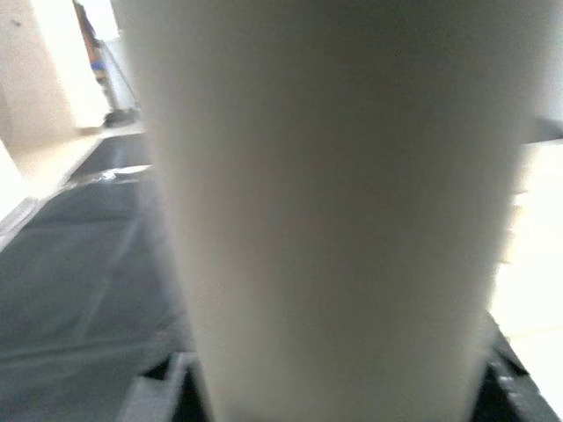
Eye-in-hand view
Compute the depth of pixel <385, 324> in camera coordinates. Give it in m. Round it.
~0.05 m
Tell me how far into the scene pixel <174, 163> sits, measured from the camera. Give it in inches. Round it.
~2 in
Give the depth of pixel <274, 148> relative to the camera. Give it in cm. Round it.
~4 cm
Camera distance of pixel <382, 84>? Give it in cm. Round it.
~4 cm
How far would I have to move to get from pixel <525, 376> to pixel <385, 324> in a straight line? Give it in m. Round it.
~0.03 m
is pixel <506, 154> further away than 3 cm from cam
Yes
